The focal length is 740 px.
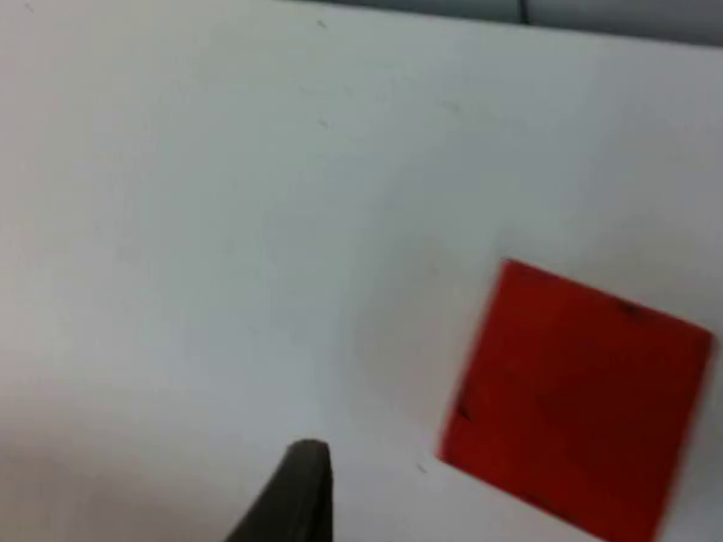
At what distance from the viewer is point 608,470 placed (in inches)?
5.79

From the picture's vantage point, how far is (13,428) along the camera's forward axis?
23.8 centimetres

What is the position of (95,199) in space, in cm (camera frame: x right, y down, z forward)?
(-9.0, -2.4, 25.4)

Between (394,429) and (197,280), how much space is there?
8.0 cm

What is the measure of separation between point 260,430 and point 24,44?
6.81 inches

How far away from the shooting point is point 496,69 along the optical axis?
0.230m

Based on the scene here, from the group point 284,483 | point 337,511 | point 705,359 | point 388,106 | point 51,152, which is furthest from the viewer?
point 51,152

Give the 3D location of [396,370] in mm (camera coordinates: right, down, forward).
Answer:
(10, 29, 212)

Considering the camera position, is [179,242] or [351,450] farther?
[179,242]

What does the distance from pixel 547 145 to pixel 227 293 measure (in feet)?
0.351

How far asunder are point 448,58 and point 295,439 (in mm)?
126

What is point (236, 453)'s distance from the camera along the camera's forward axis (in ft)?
0.712

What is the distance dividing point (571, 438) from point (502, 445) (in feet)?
0.046

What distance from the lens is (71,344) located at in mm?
241

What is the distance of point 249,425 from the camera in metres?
0.219

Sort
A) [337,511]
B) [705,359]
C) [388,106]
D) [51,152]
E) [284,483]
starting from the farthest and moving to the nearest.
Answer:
[51,152] > [388,106] > [337,511] > [705,359] > [284,483]

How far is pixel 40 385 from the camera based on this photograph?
0.240 meters

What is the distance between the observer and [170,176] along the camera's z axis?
0.249 m

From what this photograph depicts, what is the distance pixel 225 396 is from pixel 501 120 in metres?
0.118

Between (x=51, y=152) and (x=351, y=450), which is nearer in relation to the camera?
(x=351, y=450)

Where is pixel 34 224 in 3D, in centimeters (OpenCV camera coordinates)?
(-11.2, -1.6, 25.7)

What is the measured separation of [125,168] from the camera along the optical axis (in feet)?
0.833

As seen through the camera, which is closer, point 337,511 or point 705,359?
point 705,359
